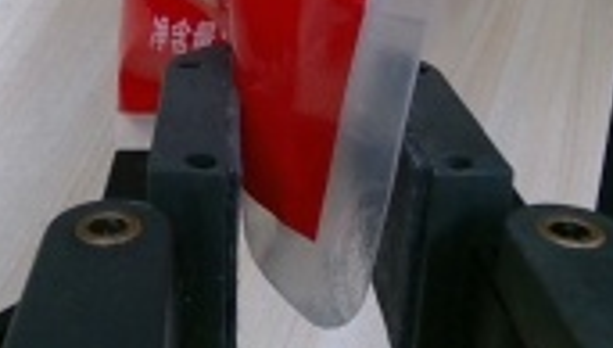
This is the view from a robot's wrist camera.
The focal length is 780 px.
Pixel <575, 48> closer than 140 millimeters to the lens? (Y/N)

N.

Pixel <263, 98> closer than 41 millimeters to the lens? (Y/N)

N.

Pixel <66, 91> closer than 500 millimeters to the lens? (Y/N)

Y.

